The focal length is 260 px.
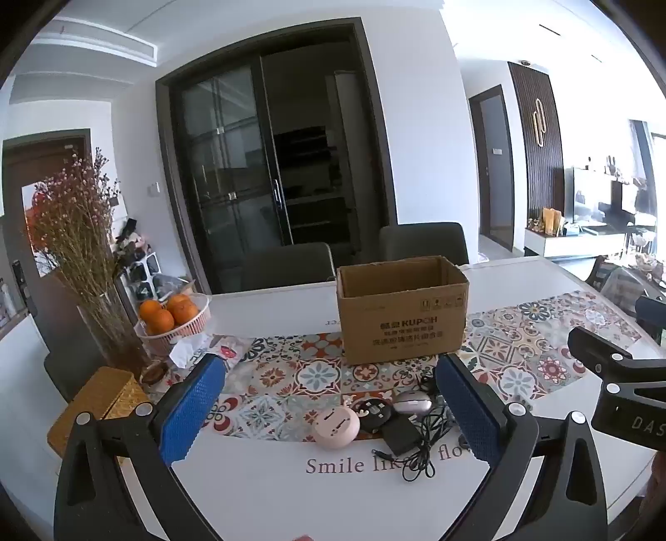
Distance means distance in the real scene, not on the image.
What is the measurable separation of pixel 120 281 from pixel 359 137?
212.1 cm

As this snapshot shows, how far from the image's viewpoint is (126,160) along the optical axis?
1.40 m

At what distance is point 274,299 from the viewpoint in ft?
2.63

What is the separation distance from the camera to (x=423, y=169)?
141.0 cm

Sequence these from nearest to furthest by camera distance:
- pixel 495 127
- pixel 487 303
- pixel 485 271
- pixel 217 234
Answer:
1. pixel 487 303
2. pixel 485 271
3. pixel 217 234
4. pixel 495 127

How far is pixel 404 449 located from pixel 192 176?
1998mm

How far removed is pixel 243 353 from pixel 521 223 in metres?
3.08

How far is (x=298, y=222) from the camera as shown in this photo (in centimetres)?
342.4

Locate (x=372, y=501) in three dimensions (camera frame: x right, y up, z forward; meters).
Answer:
(0.052, -0.271, 0.229)

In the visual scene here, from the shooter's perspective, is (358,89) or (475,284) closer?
(475,284)

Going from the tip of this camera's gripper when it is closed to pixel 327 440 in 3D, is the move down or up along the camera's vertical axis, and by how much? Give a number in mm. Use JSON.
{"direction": "down", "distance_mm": 181}

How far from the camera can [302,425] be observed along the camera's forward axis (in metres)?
0.36

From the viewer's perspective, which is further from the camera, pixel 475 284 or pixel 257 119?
pixel 257 119

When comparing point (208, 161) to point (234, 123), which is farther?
point (208, 161)

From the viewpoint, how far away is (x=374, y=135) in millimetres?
1445

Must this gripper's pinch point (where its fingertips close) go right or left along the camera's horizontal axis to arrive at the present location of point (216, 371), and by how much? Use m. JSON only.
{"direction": "left", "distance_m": 0.052}

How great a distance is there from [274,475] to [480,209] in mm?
4069

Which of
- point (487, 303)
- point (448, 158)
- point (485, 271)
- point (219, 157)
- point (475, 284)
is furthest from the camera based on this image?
point (219, 157)

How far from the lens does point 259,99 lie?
134.1 centimetres

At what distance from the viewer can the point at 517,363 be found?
0.37 meters

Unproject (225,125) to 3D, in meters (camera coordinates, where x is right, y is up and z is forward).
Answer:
(-0.729, 1.100, 1.434)

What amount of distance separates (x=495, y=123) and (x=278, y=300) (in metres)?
3.76

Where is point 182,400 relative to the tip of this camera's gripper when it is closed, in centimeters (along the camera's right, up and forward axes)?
(-5.4, -0.8, -5.6)

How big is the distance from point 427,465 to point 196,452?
0.35m

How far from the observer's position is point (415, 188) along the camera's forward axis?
1462 millimetres

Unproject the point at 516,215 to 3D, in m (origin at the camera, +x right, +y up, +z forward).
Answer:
(2.187, 0.795, 2.351)

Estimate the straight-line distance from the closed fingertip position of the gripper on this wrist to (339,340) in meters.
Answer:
0.44
